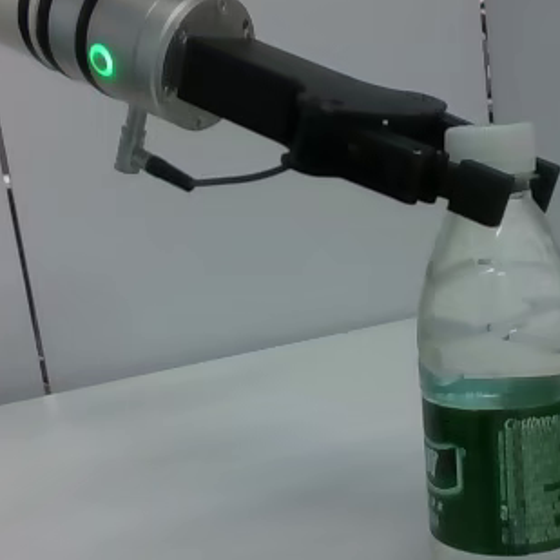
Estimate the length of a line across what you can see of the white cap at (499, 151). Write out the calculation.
Actual span ≈ 3.1 cm
Endpoints: (451, 154), (536, 149)
Apparent span = √((536 - 451)² + (154 - 149)²) = 85 px
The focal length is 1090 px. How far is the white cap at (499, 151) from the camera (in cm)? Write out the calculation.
Distance from the camera = focal length × actual span / apparent span = 1090 × 3.1 / 85 = 39.8 cm
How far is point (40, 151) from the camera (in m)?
0.81
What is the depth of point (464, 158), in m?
0.40
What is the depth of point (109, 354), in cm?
86.3
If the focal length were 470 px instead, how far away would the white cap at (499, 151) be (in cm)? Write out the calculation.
Distance from the camera = focal length × actual span / apparent span = 470 × 3.1 / 85 = 17.1 cm
